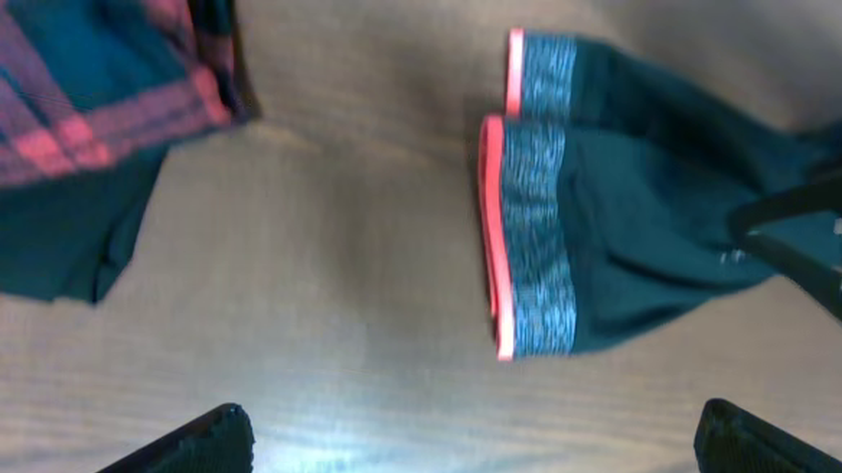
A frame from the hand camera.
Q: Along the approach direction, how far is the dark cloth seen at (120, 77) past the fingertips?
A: 15.7 cm.
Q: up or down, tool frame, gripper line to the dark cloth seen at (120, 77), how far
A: Up 5.4 cm.
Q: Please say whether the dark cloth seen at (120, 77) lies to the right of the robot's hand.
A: No.
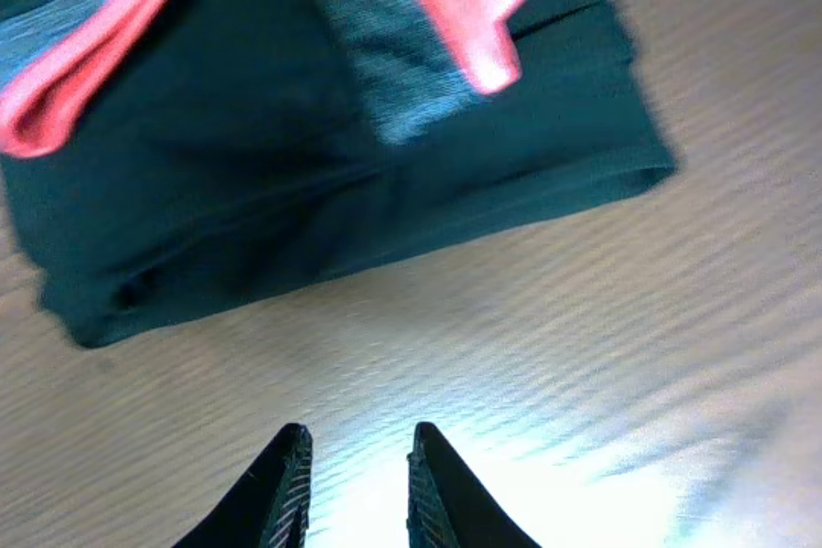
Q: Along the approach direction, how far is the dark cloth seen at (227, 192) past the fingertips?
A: 9.6 cm.
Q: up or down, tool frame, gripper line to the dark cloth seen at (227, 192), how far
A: Up 2.2 cm.
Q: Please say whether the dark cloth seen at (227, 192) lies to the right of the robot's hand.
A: No.
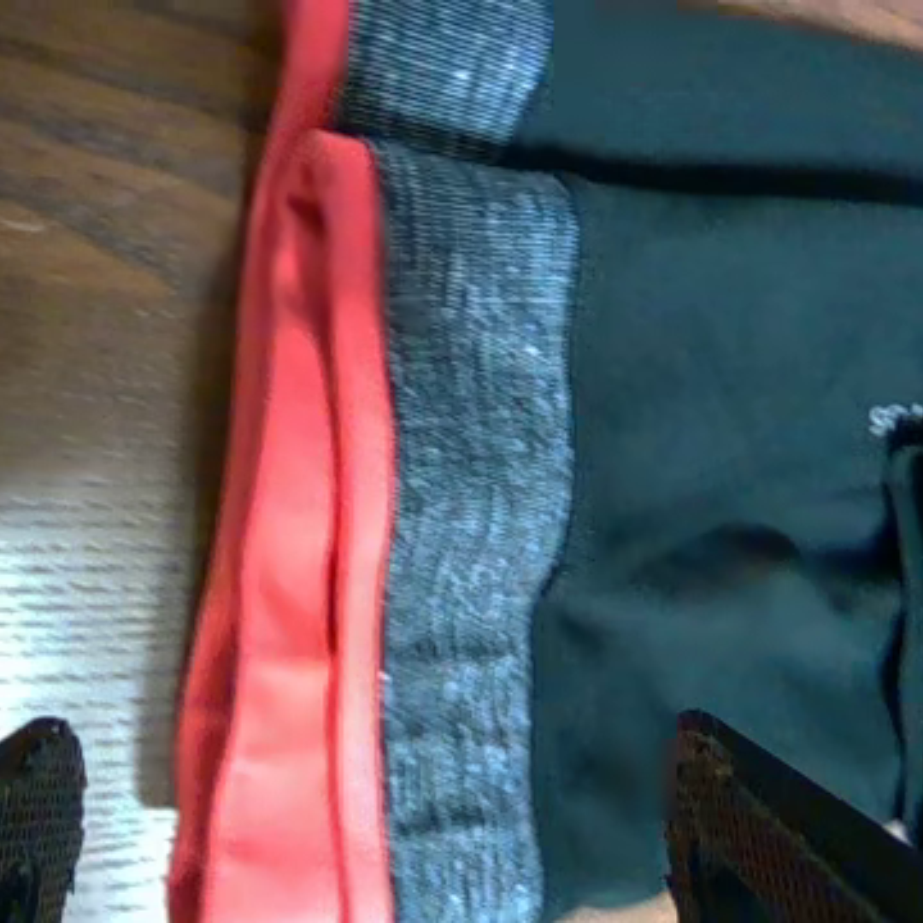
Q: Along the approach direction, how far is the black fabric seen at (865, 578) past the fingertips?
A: 12.0 cm.
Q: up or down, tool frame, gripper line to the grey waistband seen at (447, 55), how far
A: Up 7.2 cm.
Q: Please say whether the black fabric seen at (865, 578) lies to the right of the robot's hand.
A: Yes.
